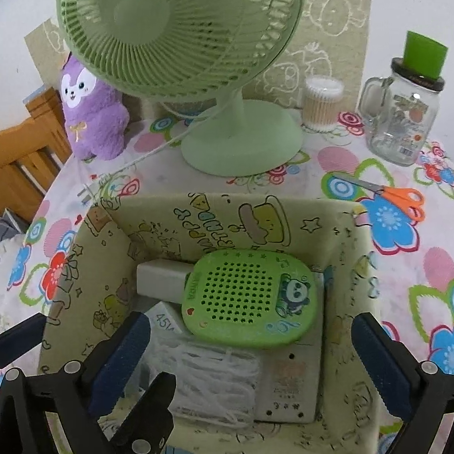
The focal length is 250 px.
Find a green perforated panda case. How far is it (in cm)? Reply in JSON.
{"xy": [244, 298], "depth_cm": 16.2}
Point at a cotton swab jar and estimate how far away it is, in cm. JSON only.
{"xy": [324, 92], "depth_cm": 27.8}
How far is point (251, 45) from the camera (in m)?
0.14
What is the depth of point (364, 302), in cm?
11.8
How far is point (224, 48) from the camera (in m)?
0.14
